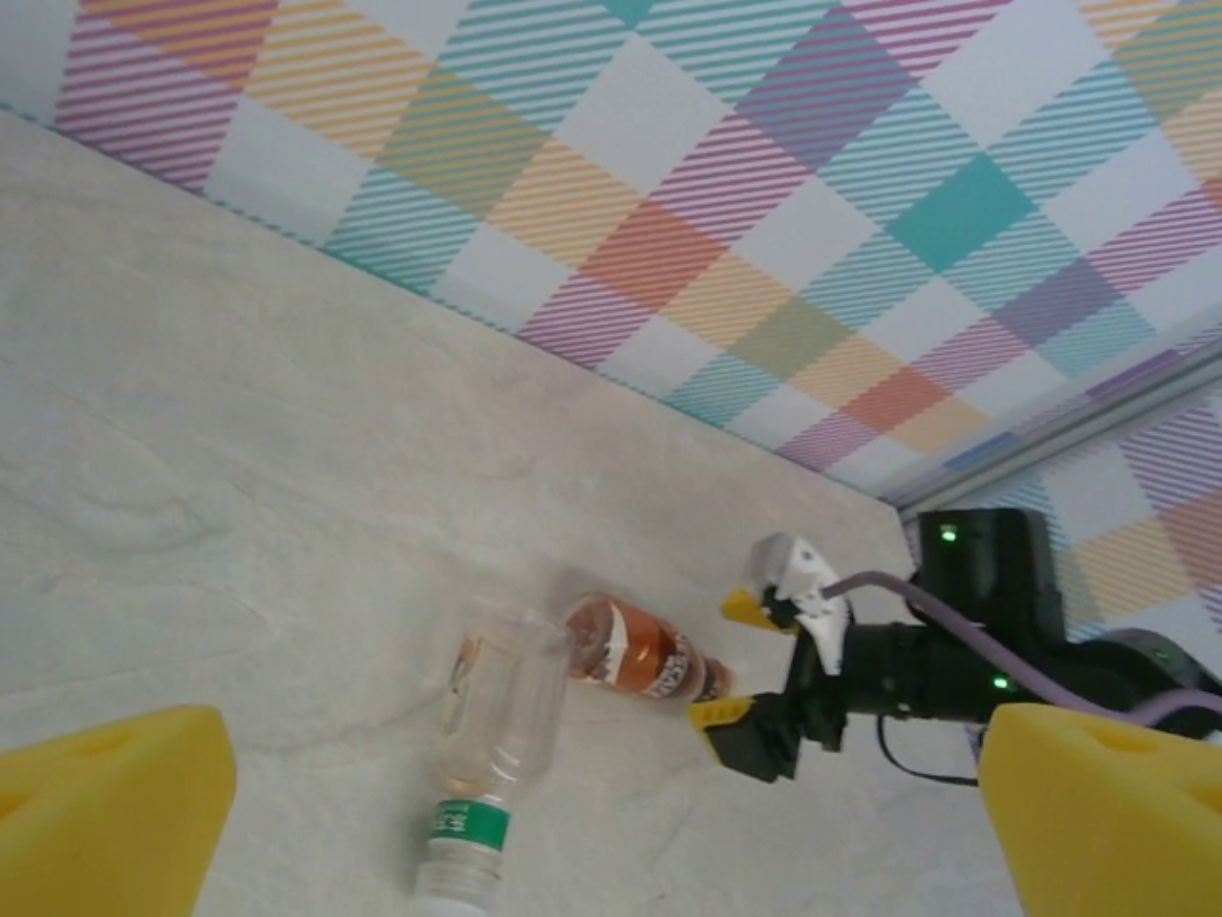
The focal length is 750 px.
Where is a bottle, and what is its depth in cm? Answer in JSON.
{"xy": [493, 746], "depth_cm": 40.1}
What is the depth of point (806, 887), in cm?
56.1
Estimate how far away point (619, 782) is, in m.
0.499
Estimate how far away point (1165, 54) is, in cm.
49.1
